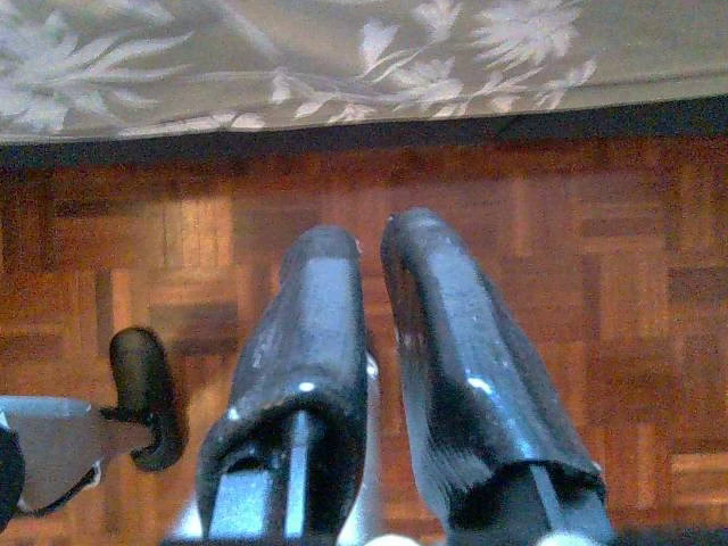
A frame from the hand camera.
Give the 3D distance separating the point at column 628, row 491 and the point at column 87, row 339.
88.1 cm
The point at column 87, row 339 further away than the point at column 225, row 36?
yes
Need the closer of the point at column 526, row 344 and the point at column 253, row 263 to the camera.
the point at column 526, row 344
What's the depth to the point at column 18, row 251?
67.3 cm
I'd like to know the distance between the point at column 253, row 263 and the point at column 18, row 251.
34.5 cm
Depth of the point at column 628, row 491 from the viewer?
72.0 cm
